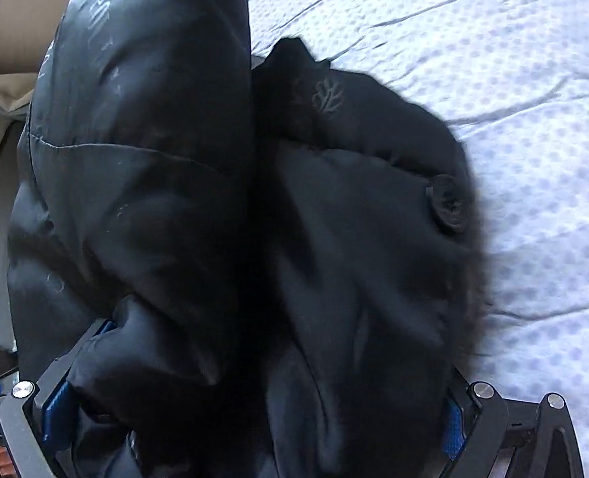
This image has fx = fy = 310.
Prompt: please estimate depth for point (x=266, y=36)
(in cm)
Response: About 21.5cm.

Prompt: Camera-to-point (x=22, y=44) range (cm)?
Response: About 58.1cm.

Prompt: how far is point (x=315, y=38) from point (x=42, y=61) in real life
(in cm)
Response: About 111.8cm.

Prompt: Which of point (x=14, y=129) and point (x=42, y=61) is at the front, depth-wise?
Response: Point (x=42, y=61).

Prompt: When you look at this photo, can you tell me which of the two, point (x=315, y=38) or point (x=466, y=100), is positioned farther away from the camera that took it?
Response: Point (x=315, y=38).

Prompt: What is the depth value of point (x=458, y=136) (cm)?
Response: About 11.3cm.

